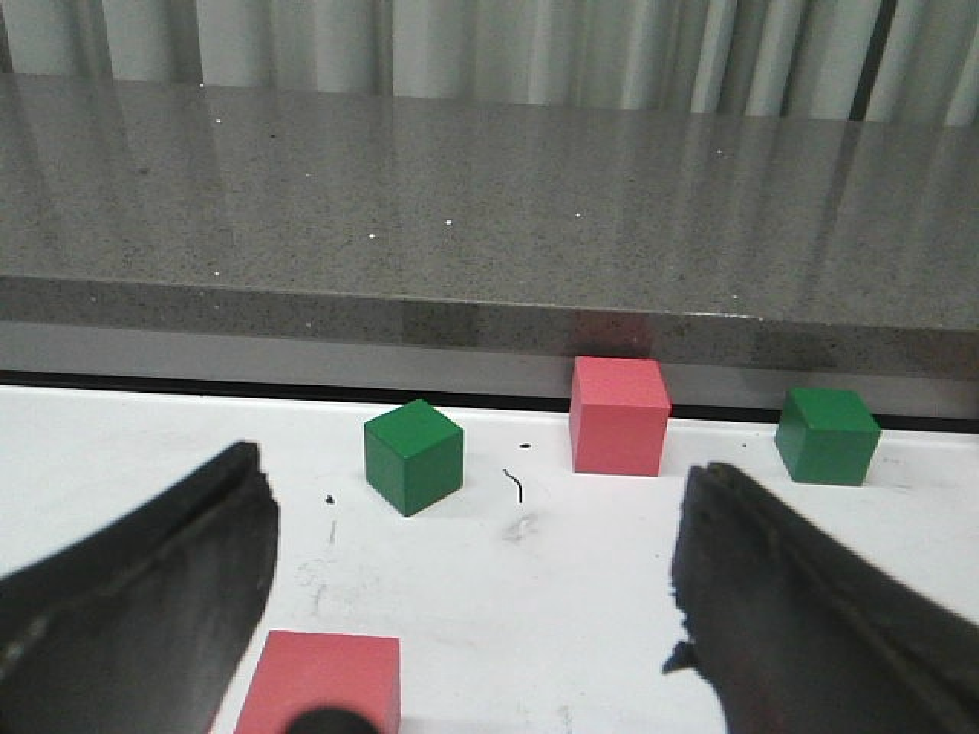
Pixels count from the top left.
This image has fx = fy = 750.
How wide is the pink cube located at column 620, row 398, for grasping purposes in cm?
6.4 centimetres
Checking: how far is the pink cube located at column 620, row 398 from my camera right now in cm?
50.4 centimetres
